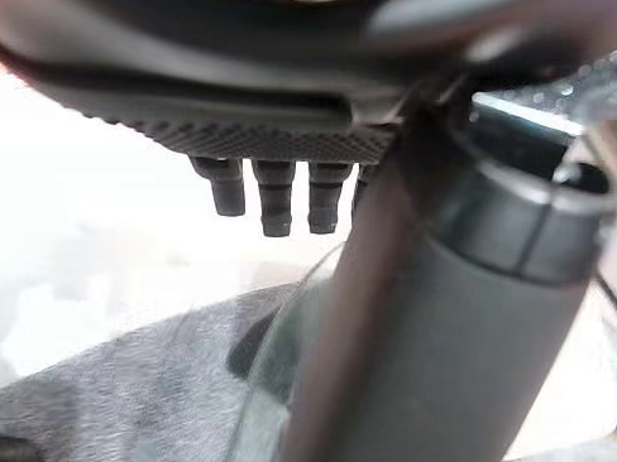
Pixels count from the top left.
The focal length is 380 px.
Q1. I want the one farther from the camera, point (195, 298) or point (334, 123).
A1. point (195, 298)

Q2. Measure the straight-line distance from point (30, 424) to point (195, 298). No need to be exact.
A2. ~29 centimeters

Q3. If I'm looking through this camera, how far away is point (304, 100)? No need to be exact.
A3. ~6 centimeters

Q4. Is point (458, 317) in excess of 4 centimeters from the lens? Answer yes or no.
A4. yes

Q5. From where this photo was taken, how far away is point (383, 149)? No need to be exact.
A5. ~8 centimeters

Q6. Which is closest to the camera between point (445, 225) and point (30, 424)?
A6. point (445, 225)

